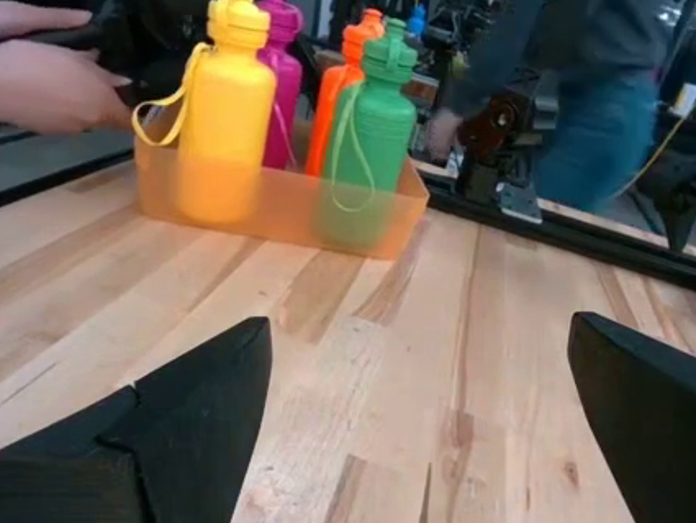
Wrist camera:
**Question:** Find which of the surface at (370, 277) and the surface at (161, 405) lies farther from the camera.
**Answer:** The surface at (370, 277)

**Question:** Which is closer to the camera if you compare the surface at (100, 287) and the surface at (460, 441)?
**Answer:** The surface at (460, 441)

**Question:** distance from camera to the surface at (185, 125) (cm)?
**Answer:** 44.7 centimetres

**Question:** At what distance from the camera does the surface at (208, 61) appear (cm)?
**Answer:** 42.5 centimetres

